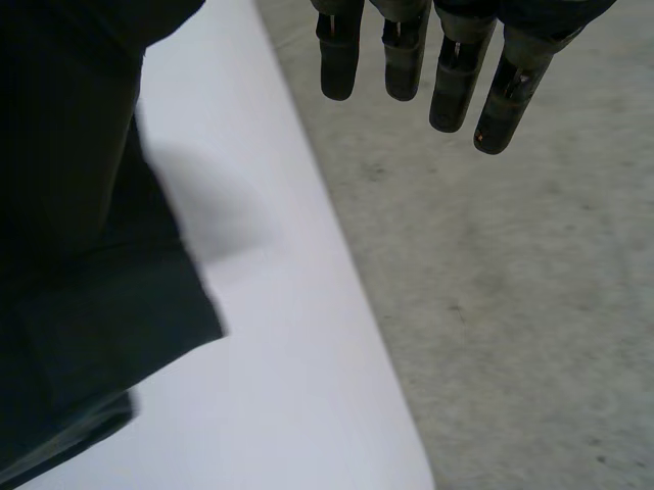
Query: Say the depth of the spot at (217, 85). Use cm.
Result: 34.0 cm
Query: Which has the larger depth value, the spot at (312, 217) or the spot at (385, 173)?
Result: the spot at (385, 173)
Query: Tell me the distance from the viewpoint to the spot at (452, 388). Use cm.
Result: 53.5 cm
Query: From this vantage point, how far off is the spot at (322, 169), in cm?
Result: 54.7 cm
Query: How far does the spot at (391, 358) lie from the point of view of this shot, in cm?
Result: 55.4 cm
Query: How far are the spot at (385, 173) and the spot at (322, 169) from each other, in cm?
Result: 8.6 cm
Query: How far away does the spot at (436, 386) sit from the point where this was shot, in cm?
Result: 54.1 cm
